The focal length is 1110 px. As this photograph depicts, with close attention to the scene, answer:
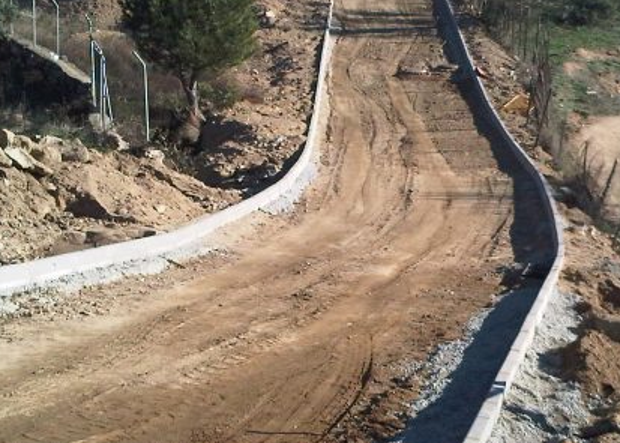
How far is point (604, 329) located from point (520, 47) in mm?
25792

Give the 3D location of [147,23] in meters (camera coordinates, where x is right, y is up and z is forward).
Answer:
(-3.40, 4.16, 23.56)

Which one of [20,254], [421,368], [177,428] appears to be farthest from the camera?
[20,254]

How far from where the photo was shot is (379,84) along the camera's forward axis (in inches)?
1152

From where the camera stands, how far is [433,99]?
27792 mm

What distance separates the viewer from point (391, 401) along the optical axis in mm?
8973

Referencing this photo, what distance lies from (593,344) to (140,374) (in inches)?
161

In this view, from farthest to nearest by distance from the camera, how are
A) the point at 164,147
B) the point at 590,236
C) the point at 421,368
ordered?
the point at 164,147
the point at 590,236
the point at 421,368

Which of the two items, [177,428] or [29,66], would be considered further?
[29,66]

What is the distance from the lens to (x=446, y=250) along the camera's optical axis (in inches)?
618

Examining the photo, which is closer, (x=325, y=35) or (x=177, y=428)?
(x=177, y=428)

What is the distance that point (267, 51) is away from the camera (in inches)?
1255

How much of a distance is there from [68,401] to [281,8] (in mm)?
30744

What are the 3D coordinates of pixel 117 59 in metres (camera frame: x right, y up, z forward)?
(-4.93, 4.16, 28.80)

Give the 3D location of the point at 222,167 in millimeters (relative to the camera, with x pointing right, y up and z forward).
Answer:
(-1552, 962, 19874)

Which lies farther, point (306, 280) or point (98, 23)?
point (98, 23)

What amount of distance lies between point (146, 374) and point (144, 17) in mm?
15497

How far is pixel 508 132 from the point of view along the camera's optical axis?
23.7 m

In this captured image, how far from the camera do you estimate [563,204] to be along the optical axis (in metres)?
18.0

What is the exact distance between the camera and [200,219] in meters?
14.9

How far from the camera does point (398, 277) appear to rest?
548 inches

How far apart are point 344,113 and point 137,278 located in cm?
1401

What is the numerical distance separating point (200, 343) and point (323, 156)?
11.6 metres
